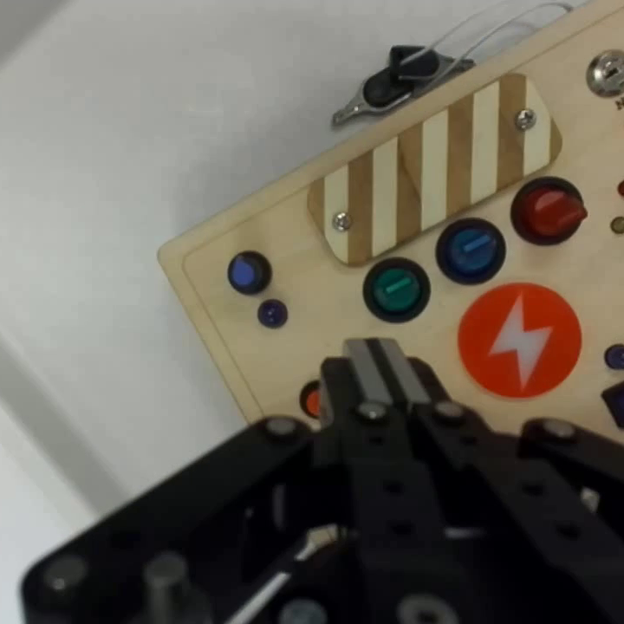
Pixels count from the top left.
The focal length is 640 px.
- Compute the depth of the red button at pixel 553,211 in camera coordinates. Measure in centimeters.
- 20.5 centimeters
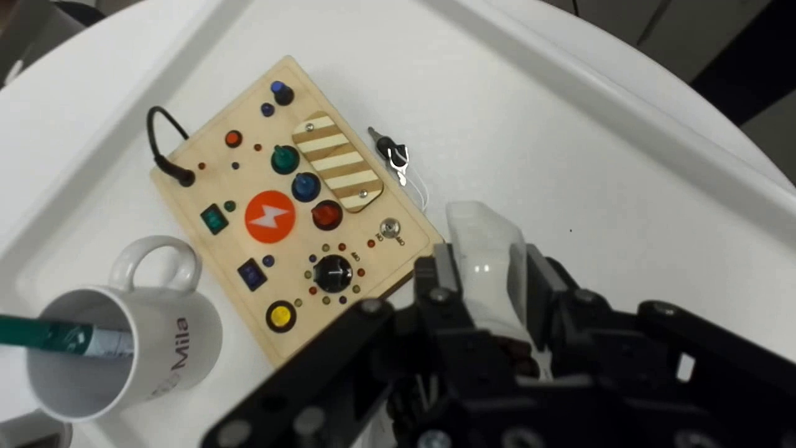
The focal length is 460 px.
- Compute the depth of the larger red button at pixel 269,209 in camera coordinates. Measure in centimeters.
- 33.9 centimeters
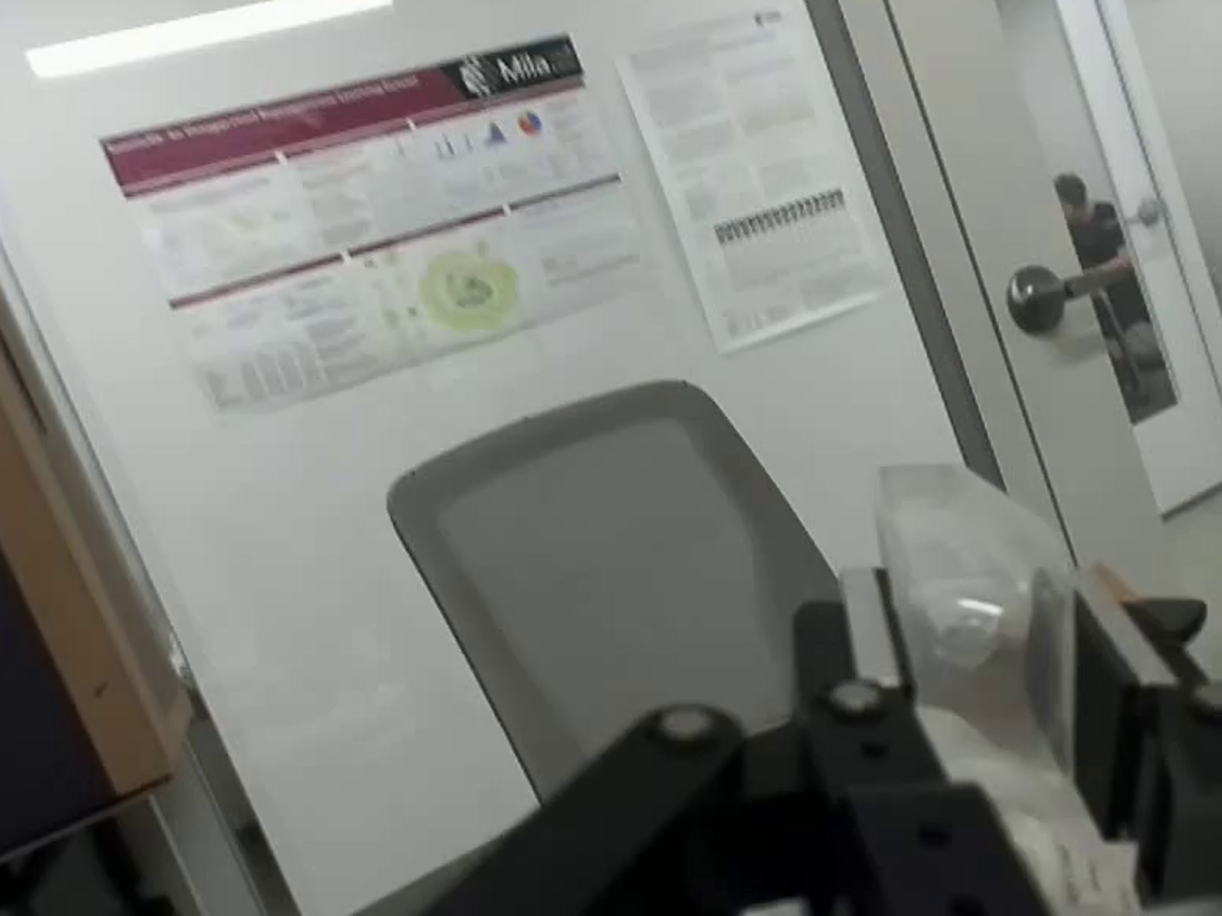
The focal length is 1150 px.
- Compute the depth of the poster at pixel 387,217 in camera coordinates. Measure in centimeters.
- 193.8 centimeters
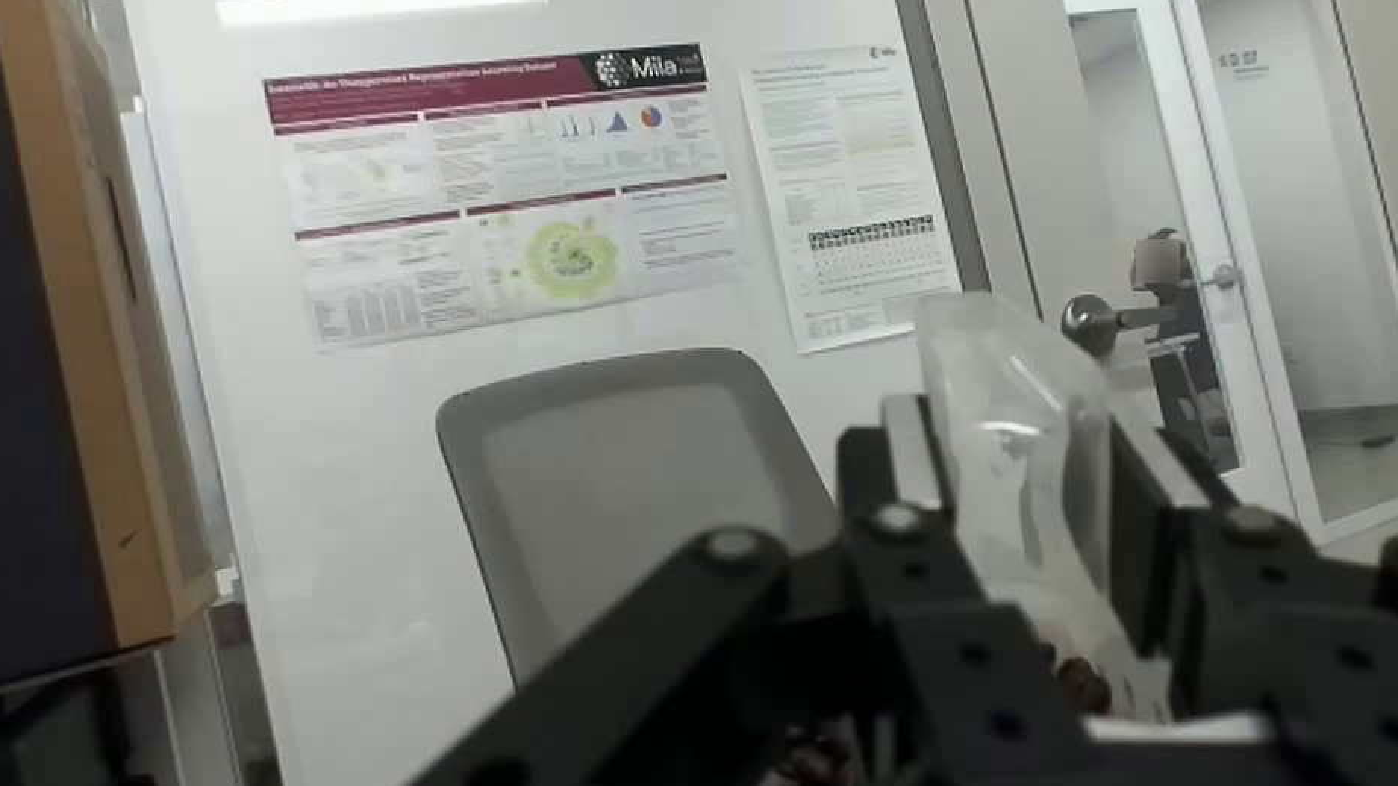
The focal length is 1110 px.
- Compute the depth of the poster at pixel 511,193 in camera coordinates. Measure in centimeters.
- 209.3 centimeters
